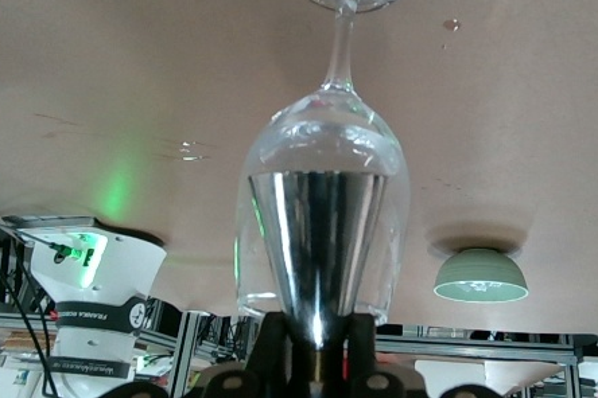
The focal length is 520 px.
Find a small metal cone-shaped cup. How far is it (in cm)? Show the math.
Pixel: (317, 215)
Edge pixels: (314, 347), (317, 172)
Span in the image = √((317 - 314)² + (347 - 172)²) = 175 px
True span ≈ 4.8 cm
Distance = focal length · true span / span in the image = 520 · 4.8 / 175 = 14.3 cm
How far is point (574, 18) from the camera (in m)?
0.322
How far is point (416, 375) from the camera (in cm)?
12.3
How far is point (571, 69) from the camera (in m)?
0.367
